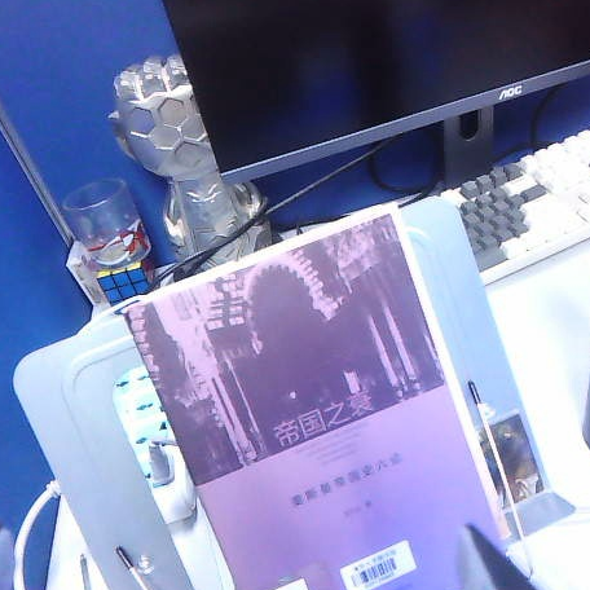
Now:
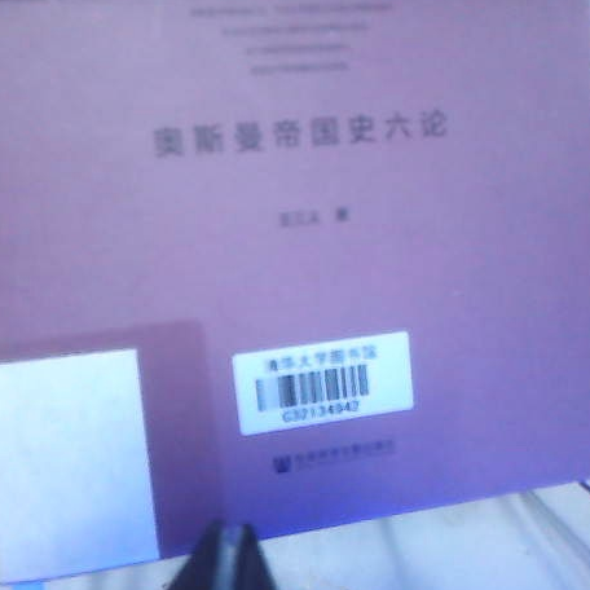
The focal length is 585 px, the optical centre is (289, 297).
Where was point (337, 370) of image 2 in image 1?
[381, 563]
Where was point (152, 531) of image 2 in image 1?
out of view
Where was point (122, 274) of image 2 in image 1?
[291, 553]
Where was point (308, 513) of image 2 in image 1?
out of view
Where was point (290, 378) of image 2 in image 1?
[364, 571]
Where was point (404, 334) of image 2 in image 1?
[405, 541]
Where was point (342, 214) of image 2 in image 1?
[368, 504]
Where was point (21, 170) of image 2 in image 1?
[248, 528]
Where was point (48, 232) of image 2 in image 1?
[262, 546]
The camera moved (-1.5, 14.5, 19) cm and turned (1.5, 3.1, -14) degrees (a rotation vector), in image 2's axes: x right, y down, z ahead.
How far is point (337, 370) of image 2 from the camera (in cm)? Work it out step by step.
Same point in image 1: (381, 563)
Lens distortion: small
Corrected for the turn = (381, 563) rotated by (-1.5, -3.1, 14) degrees = (281, 591)
Disparity in y = 591 - 370 = 221 px
Pixels from centre = 591 - 297 = 294 px
Depth = (focal length · move down - pixels from centre · move ahead) / disparity = (585 · 14.5 - 294 · 19) / 221 = (8482.5 - 5586) / 221 = 2896.5 / 221 = 13.1 cm
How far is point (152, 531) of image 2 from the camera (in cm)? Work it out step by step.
Same point in image 1: out of view, so can't triangulate
Estimated depth ≈ 12.9 cm
